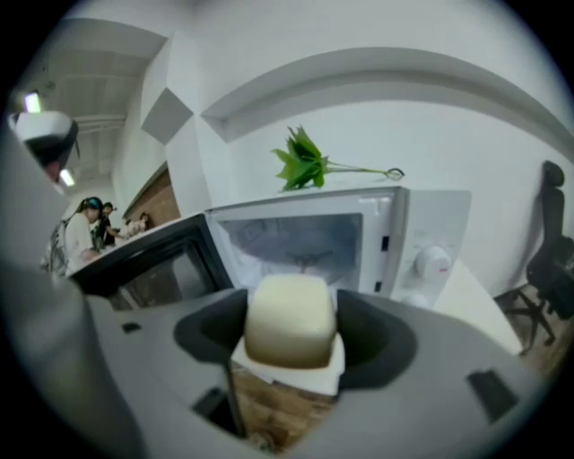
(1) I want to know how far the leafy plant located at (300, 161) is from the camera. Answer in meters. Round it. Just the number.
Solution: 0.23
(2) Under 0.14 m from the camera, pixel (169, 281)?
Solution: no
